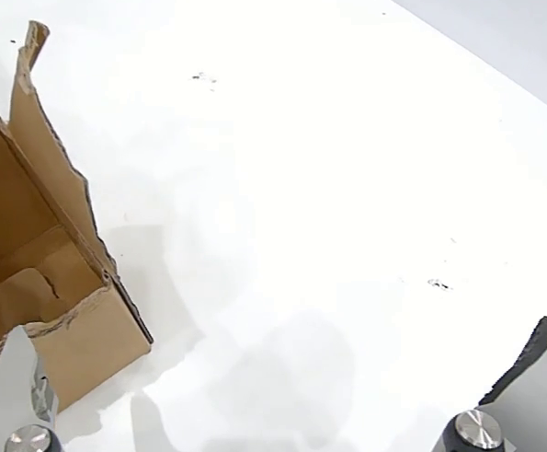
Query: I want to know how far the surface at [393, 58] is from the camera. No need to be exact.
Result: 0.29 metres
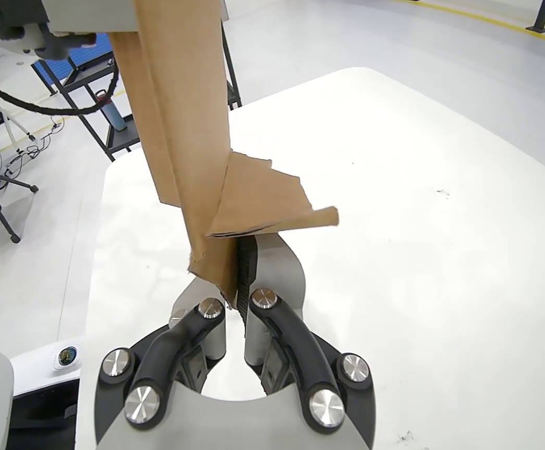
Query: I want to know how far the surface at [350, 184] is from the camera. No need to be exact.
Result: 0.35 metres
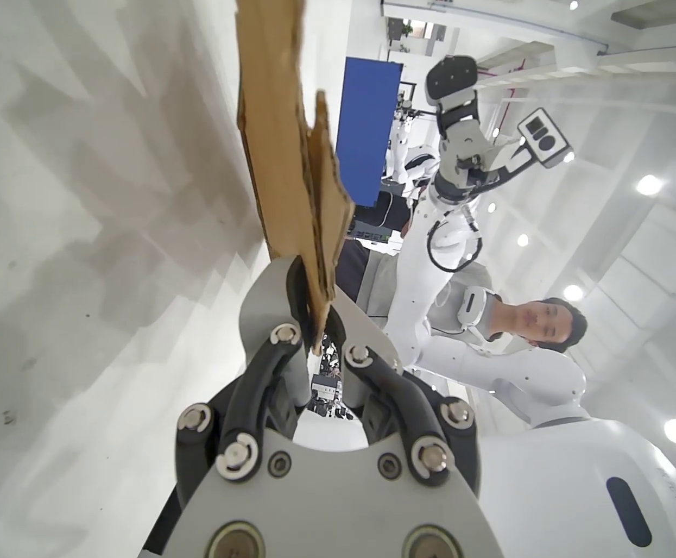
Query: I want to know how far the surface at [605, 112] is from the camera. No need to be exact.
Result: 3.74 metres
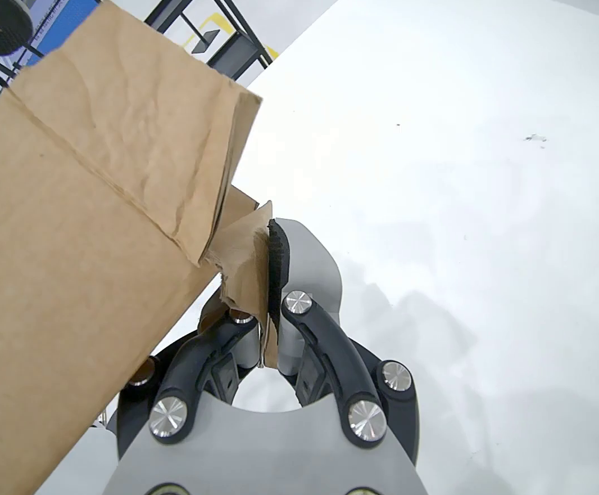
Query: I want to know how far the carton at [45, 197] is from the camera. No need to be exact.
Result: 0.06 metres
